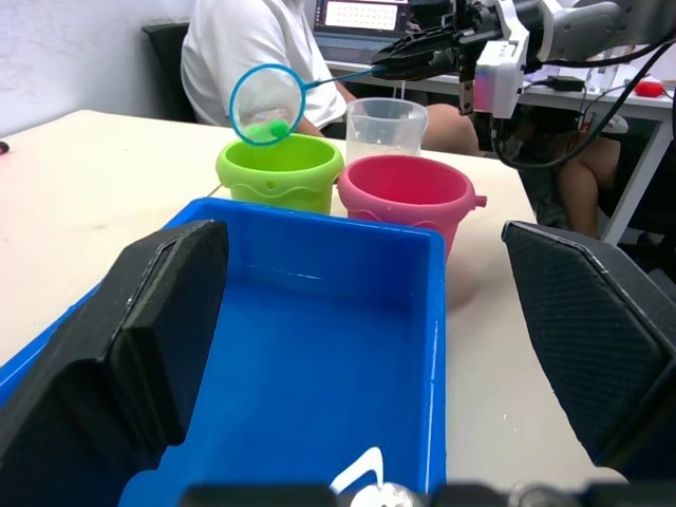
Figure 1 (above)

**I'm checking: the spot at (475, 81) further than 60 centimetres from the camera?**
Nope

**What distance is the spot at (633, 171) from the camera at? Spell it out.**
One hundred fourteen centimetres

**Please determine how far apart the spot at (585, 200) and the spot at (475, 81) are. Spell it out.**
One hundred twenty-four centimetres

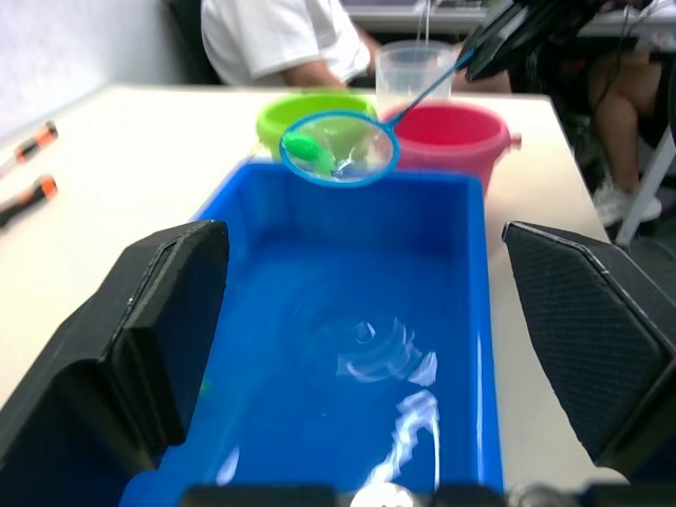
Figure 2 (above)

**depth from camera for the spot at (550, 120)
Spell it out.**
Fifty-three centimetres

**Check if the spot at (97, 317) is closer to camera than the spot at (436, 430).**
Yep

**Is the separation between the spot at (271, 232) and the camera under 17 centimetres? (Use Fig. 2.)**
Nope

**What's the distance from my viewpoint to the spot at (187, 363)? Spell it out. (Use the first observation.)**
Seven centimetres

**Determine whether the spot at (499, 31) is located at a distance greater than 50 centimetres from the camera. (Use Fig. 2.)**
Nope

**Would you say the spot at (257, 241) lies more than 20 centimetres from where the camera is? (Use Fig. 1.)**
Yep

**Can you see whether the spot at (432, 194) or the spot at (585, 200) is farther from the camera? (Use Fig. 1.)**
The spot at (585, 200)

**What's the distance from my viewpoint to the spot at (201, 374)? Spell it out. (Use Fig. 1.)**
Eight centimetres

